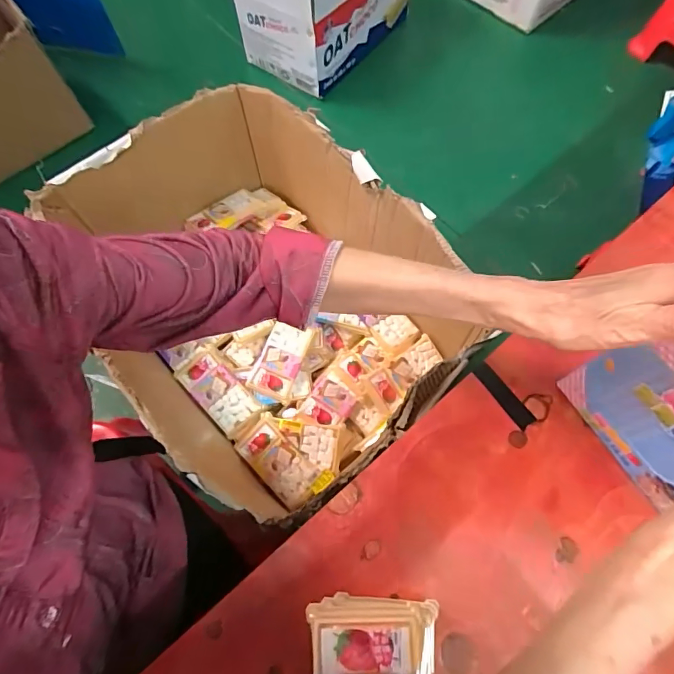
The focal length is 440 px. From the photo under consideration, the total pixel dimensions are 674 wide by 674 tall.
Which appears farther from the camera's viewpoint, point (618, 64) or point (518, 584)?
point (618, 64)

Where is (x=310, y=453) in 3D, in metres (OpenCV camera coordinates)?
(-0.041, 0.181, 0.677)

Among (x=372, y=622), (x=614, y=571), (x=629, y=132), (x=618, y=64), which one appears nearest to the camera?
(x=614, y=571)

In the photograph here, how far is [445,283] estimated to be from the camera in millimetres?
296

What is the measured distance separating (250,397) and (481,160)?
128.5 centimetres

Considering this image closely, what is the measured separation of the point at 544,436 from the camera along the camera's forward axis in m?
0.39

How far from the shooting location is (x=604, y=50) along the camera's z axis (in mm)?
1564

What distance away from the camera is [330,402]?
70.6cm

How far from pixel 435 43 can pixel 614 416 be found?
70.04 inches

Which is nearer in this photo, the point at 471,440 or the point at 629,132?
the point at 471,440

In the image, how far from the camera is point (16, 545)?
0.24m

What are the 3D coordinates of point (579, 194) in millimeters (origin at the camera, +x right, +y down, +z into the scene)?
(758, -443, 1362)

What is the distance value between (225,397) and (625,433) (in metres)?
0.54

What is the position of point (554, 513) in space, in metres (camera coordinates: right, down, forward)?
(0.179, 0.145, 0.359)

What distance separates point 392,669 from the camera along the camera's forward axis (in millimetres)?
279

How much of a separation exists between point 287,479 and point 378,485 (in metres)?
0.32

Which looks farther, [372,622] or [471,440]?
[471,440]

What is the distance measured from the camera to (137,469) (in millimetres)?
478

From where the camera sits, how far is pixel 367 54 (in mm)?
1622

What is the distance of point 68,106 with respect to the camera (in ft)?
4.38

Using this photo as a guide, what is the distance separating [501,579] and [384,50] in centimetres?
180.8

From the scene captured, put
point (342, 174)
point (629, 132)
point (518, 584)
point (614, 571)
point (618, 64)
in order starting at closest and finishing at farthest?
point (614, 571) < point (518, 584) < point (342, 174) < point (629, 132) < point (618, 64)

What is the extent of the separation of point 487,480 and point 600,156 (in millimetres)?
1423
